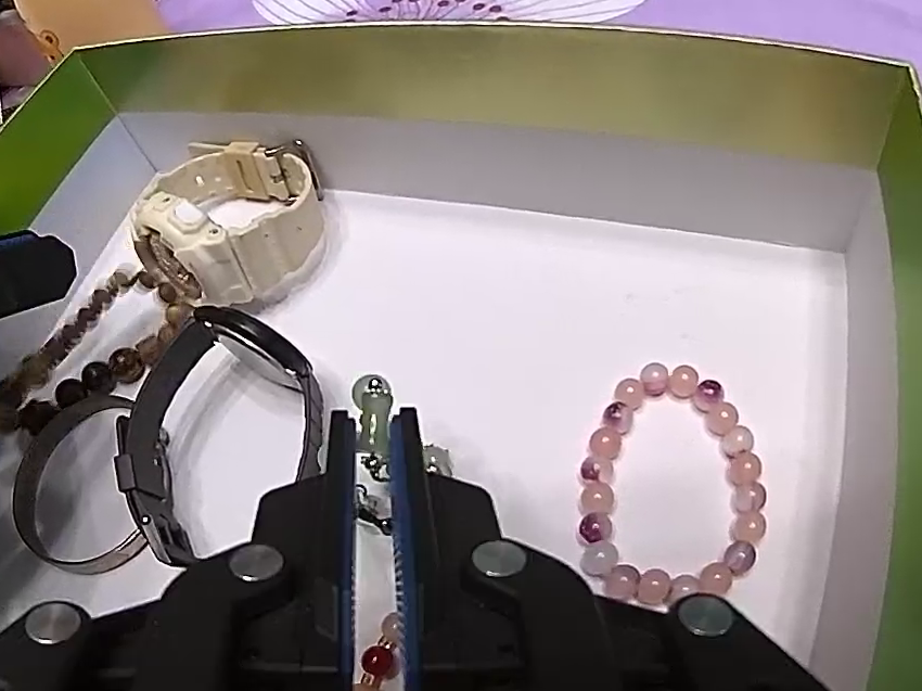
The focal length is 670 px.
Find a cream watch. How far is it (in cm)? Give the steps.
Position in the image: (220, 263)
Edge pixels: (130, 225), (322, 221)
Size in the image = √((322 − 130)² + (225 − 221)²) = 192 px
Physical size ≈ 6.2 cm
Depth = focal length × physical size ÷ size in the image = 670 × 6.2 ÷ 192 = 21.6 cm
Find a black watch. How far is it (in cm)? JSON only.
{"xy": [142, 468], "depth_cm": 17.2}
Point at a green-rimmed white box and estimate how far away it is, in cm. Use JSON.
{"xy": [558, 208], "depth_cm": 20.5}
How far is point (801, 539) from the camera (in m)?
0.13
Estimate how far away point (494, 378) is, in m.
0.18
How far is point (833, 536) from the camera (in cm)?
12.4
